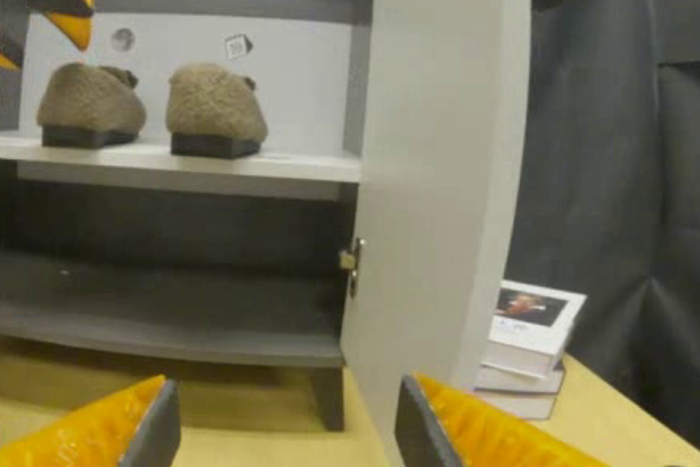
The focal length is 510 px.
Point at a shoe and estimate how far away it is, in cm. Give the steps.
Pixel: (214, 112)
Opposite edges: (168, 109), (260, 109)
Apparent size = 260 − 168 = 92 px
True size ≈ 7.9 cm
Depth = focal length × true size ÷ apparent size = 510 × 7.9 ÷ 92 = 43.8 cm
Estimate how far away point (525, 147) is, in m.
1.00
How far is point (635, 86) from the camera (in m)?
0.94
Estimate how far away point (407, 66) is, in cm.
32.7
